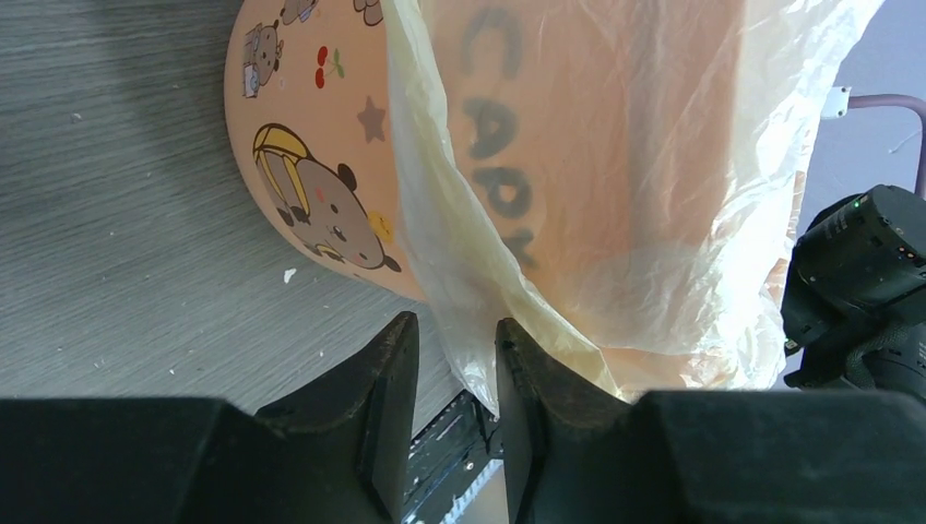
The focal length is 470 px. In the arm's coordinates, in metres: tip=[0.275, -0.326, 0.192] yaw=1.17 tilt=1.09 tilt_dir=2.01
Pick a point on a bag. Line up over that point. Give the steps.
Bag: at (481, 328)
Going straight down, the gripper lands at: (454, 321)
Error right in the image ≈ 0.002 m
Error up in the image ≈ -0.001 m
Image right, in the arm's axes = (cos(yaw), sin(yaw)) = (cos(1.17), sin(1.17)) = (0.390, 0.921)
Image up, in the arm's axes = (-sin(yaw), cos(yaw)) = (-0.921, 0.390)
Move = error right × image right + error up × image up = 0.002 × (0.390, 0.921) + (-0.001) × (-0.921, 0.390) = (0.002, 0.001) m
Target = tip + move = (0.275, -0.326) + (0.002, 0.001) = (0.277, -0.325) m
Distance to move = √(0.002² + 0.001²) = 0.002 m
Already lined up (within 0.02 m)? 0.002 < 0.02, so yes
